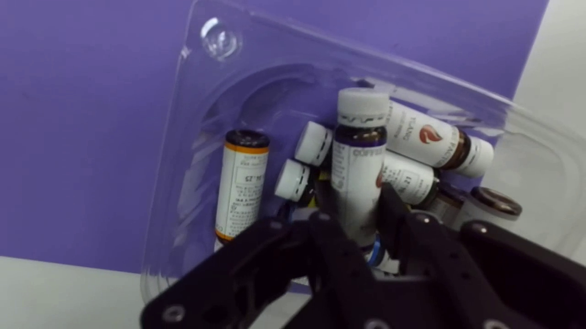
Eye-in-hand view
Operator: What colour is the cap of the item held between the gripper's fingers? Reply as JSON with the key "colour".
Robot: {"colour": "white"}
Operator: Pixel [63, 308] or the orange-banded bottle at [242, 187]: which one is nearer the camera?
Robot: The orange-banded bottle at [242, 187].
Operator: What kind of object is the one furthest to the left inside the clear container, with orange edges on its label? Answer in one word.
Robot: Bottle
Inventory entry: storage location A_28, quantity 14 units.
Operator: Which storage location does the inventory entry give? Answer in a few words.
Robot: A_28
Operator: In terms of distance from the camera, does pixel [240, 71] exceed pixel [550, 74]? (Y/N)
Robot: N
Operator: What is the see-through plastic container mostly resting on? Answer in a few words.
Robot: a purple surface
